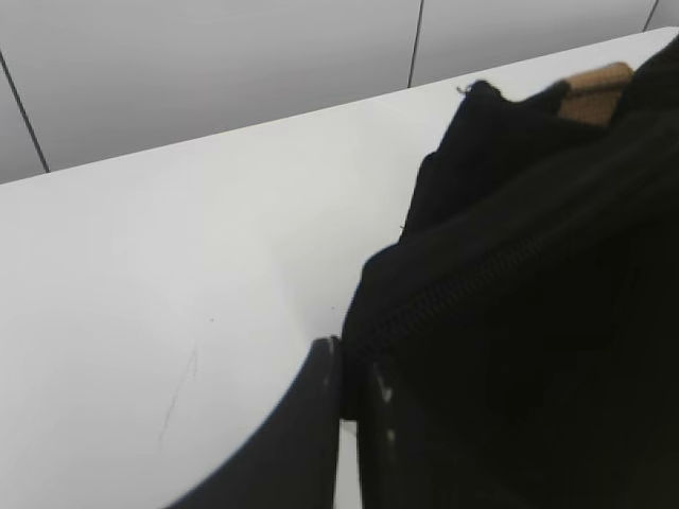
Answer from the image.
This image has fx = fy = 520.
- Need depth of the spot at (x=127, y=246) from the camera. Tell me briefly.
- Maybe 0.353 m.
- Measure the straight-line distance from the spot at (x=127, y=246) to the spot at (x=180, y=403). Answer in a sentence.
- My estimate is 0.128 m.
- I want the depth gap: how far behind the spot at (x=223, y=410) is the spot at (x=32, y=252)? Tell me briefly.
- About 0.074 m.
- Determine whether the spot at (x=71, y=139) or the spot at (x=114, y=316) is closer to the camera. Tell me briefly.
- The spot at (x=114, y=316), it seems.
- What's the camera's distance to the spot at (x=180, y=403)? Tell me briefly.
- Roughly 0.274 m.
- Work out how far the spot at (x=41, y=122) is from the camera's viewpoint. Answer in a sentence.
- The spot at (x=41, y=122) sits about 0.471 m away.
